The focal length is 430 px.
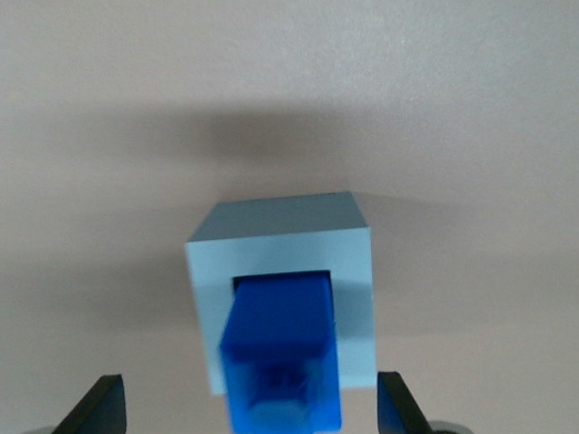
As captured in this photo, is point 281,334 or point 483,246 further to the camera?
point 483,246

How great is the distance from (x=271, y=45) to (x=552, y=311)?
0.876 feet

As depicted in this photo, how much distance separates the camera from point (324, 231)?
0.21 metres

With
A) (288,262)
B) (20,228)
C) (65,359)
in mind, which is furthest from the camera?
(65,359)

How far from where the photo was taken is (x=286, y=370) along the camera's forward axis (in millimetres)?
163

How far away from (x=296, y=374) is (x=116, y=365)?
8.44 inches

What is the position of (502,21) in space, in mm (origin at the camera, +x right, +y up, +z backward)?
(126, 116, -256)

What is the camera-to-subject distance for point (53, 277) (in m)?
0.30

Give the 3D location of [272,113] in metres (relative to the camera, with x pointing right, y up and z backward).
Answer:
(-0.011, 0.065, -0.271)

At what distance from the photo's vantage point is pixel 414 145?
0.903 feet

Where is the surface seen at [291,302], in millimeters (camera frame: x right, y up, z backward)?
(1, -39, -193)

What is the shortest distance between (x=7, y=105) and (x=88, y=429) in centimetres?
24.4

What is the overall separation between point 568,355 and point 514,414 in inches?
2.41

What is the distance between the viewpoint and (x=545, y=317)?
1.004 ft

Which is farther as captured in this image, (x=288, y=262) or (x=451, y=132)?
(x=451, y=132)

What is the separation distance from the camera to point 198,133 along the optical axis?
274 mm

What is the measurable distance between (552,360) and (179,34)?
13.58 inches

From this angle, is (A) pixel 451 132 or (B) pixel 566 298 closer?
(A) pixel 451 132

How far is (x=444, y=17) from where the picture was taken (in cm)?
25.5

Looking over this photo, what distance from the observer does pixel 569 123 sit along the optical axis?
271mm

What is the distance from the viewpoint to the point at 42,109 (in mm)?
271

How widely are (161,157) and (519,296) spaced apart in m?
0.27

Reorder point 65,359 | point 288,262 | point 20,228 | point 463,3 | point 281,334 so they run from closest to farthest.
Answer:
1. point 281,334
2. point 288,262
3. point 463,3
4. point 20,228
5. point 65,359
